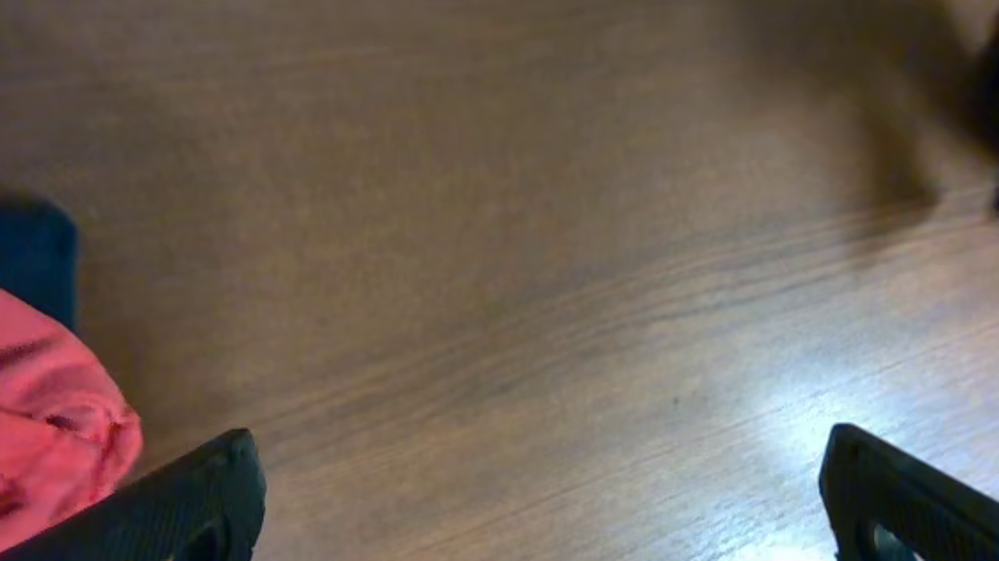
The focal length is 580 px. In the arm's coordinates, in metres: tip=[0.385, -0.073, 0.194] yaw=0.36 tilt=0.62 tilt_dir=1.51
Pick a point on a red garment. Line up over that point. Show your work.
Red garment: pixel (56, 419)
Spot straight below the gripper: (431, 359)
Offset right in the image ~ -0.136 m
Offset up in the image ~ -0.015 m
Image right, in the arm's axes = (cos(yaw), sin(yaw)) = (cos(0.36), sin(0.36)) = (0.936, 0.352)
Image up, in the arm's axes = (-sin(yaw), cos(yaw)) = (-0.352, 0.936)
Move = offset right * image right + offset up * image up = -0.136 * (0.936, 0.352) + (-0.015) * (-0.352, 0.936) = (-0.122, -0.062) m
Goal = tip + move = (0.385, -0.073) + (-0.122, -0.062) = (0.263, -0.135) m
Distance to move = sqrt((-0.122)**2 + (-0.062)**2) = 0.137 m
Lined up before the move (within 0.02 m)? 0.137 >= 0.02, so no
